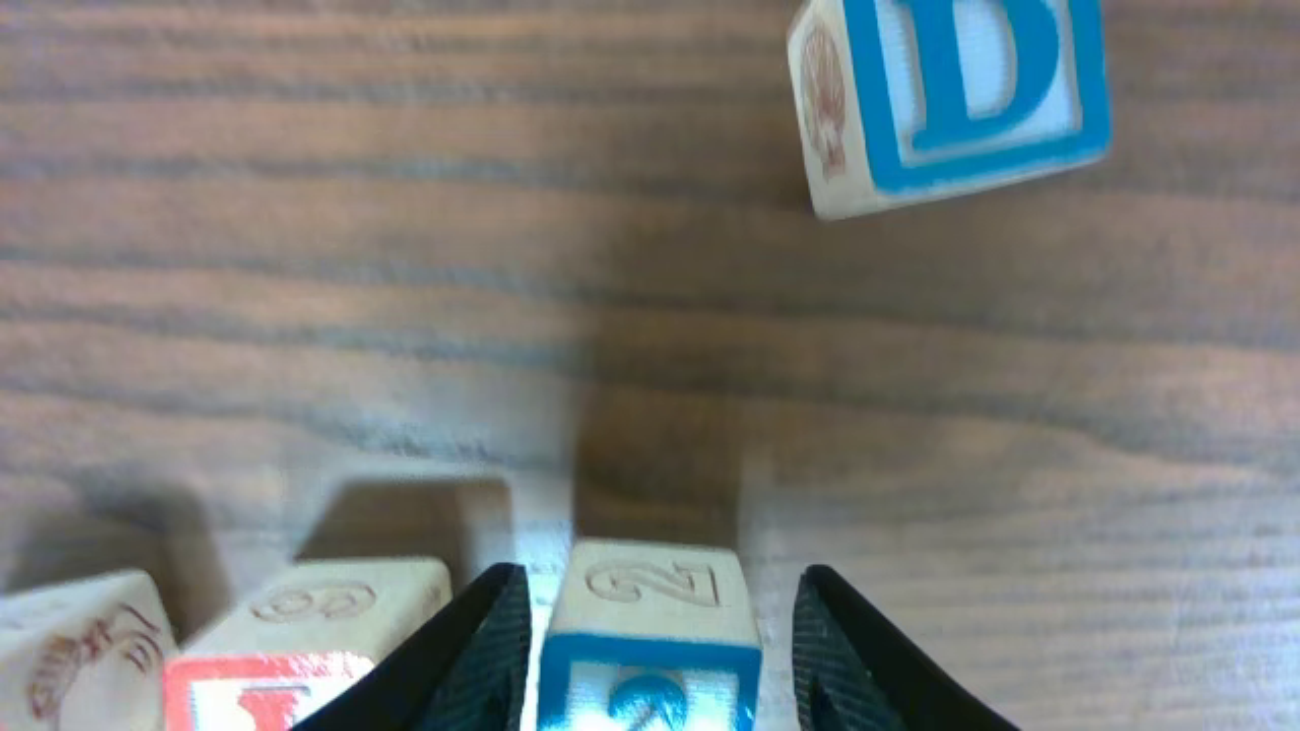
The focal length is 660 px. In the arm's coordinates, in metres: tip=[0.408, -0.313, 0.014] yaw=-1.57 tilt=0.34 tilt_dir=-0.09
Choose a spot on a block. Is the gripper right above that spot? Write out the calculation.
Block: at (653, 650)
Where the gripper would land: (647, 599)
Error right in the image ≈ 0.000 m
Error up in the image ≈ -0.003 m
Image right, in the arm's axes = (cos(yaw), sin(yaw)) = (cos(-1.57), sin(-1.57)) = (0.001, -1.000)
Image up, in the arm's axes = (-sin(yaw), cos(yaw)) = (1.000, 0.001)
Move = error right * image right + error up * image up = 0.000 * (0.001, -1.000) + (-0.003) * (1.000, 0.001) = (-0.003, 0.000) m
Goal = tip + move = (0.408, -0.313) + (-0.003, 0.000) = (0.405, -0.313) m
Length of the move = sqrt((-0.003)^2 + 0.000^2) = 0.003 m
Lined up (within 0.02 m)? 0.003 < 0.02, so yes
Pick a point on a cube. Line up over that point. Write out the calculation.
Cube: at (88, 646)
Where the gripper would land: (647, 599)
Error right in the image ≈ -0.087 m
Error up in the image ≈ -0.012 m
Image right, in the arm's axes = (cos(yaw), sin(yaw)) = (cos(-1.57), sin(-1.57)) = (0.001, -1.000)
Image up, in the arm's axes = (-sin(yaw), cos(yaw)) = (1.000, 0.001)
Move = error right * image right + error up * image up = -0.087 * (0.001, -1.000) + (-0.012) * (1.000, 0.001) = (-0.012, 0.087) m
Goal = tip + move = (0.408, -0.313) + (-0.012, 0.087) = (0.396, -0.226) m
Length of the move = sqrt((-0.012)^2 + 0.087^2) = 0.088 m
Lined up already (within 0.02 m)? 0.088 >= 0.02, so no
